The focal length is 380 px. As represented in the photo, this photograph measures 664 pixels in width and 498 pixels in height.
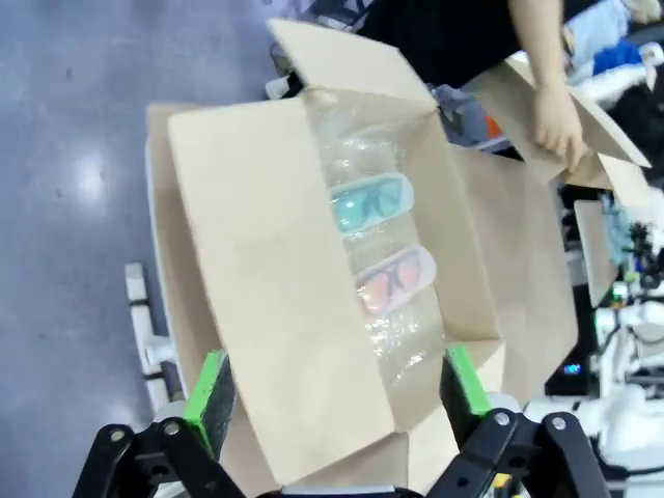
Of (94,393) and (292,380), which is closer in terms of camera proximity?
(292,380)

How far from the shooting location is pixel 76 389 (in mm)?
825

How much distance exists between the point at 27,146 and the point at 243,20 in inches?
42.12

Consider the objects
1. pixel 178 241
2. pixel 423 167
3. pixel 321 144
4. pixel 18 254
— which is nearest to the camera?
pixel 178 241

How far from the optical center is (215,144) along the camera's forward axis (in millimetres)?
304

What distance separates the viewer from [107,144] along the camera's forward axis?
100.4 cm

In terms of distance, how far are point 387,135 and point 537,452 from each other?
1.651ft

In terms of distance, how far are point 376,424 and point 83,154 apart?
1.114m

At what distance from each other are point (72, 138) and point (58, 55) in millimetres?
340

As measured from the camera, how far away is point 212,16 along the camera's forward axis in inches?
51.83

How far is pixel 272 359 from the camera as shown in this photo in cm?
30.2

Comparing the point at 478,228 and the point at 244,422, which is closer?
the point at 244,422

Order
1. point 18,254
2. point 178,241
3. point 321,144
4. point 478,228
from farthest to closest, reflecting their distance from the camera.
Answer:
point 18,254 > point 478,228 > point 321,144 > point 178,241

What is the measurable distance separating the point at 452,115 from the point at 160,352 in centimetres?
232.0

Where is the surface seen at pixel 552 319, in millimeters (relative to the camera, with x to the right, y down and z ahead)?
(614, 179, 913)

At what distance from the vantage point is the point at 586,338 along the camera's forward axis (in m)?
1.862

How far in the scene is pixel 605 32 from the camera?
1450mm

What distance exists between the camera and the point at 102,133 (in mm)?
994

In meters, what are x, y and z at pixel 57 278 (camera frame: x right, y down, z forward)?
(-0.763, 0.067, 0.855)

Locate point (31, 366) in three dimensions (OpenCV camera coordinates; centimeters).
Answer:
(-81.0, 30.3, 75.3)

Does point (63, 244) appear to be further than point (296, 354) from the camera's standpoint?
Yes

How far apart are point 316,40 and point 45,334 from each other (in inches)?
38.77

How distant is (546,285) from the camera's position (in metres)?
0.915
